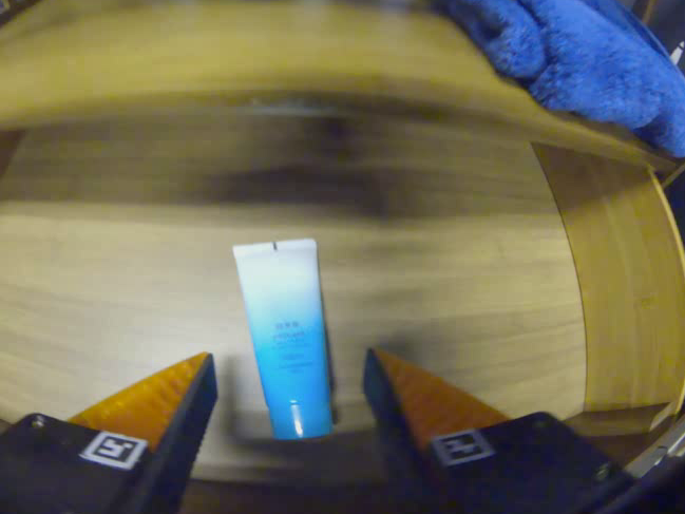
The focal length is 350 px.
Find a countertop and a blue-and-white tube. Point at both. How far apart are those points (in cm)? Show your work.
Countertop: pixel (160, 46), depth ≈ 13.1 cm
Blue-and-white tube: pixel (282, 334), depth ≈ 16.1 cm
Gap in the image plane ≈ 16.5 cm
Depth gap = 16.1 − 13.1 = 3.0 cm
Straight-line distance = √(gap in the image plane² + depth gap²) = √(16.5² + 3.0²) = 16.8 cm
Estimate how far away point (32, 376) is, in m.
0.15
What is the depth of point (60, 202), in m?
0.21
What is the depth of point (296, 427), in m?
0.14
